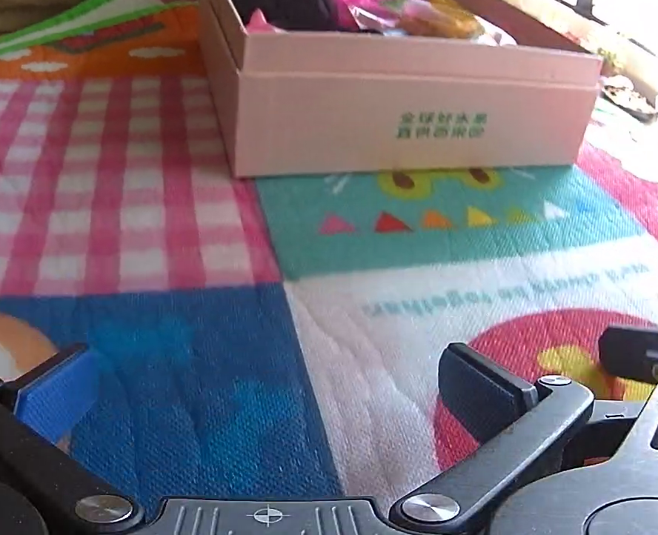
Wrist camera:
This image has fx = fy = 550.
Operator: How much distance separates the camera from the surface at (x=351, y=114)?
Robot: Close to 0.237 m.
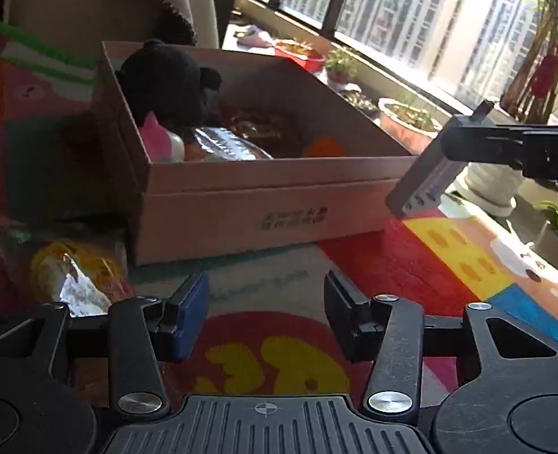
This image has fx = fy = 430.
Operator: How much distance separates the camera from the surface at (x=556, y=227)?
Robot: Close to 1.345 m.
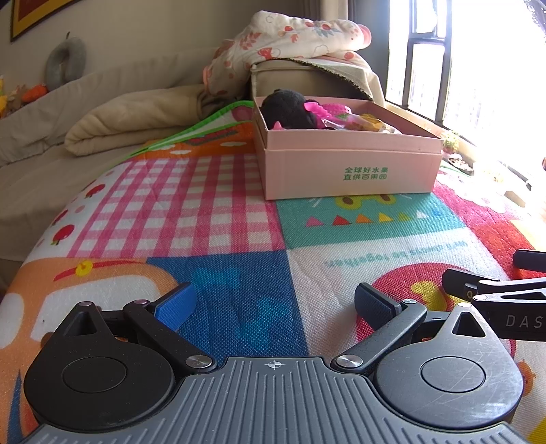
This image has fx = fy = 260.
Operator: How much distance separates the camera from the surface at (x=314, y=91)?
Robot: Close to 0.412 m.
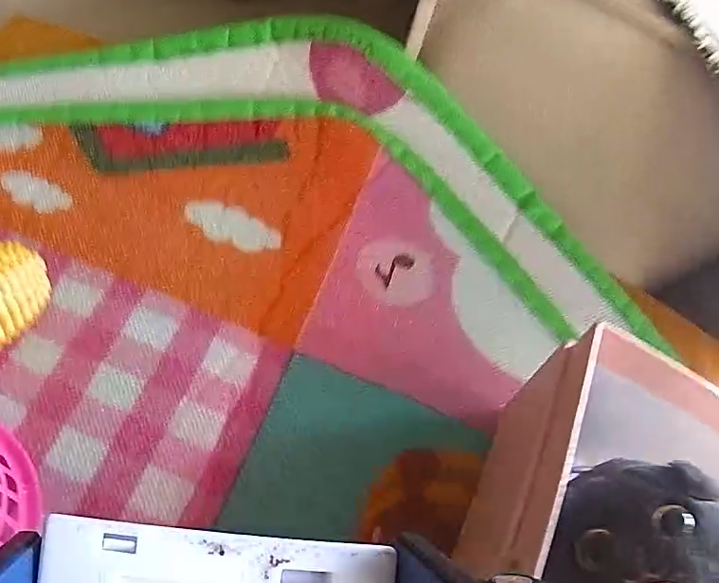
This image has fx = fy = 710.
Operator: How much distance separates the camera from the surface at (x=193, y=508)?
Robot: Close to 0.208 m.
